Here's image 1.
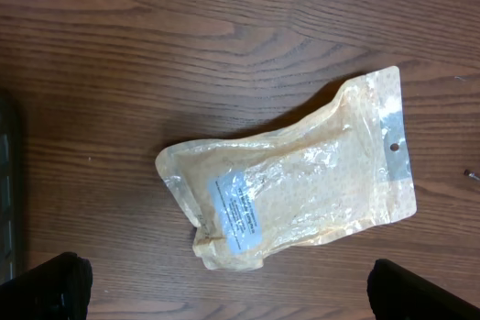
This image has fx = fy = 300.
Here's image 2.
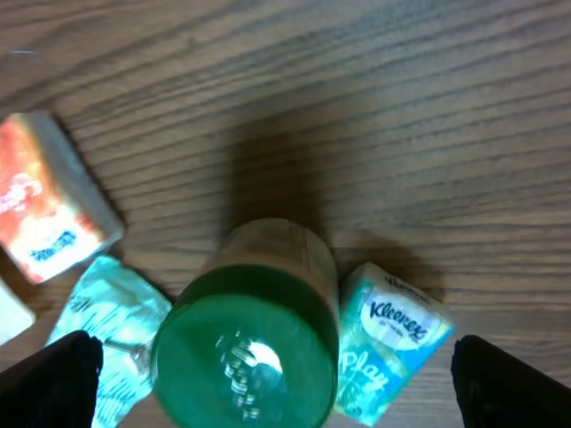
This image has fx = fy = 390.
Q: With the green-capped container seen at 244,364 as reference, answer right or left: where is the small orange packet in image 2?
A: left
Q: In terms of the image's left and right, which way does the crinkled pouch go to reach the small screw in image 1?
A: right
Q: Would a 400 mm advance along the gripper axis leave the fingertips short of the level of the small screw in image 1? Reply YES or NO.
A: NO
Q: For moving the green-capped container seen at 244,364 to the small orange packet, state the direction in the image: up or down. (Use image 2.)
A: up
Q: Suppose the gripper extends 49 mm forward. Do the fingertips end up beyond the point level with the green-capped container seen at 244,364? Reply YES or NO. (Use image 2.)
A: YES
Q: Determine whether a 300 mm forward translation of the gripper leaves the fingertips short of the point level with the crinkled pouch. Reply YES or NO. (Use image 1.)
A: NO
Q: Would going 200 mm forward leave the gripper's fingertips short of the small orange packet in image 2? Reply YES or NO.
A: NO
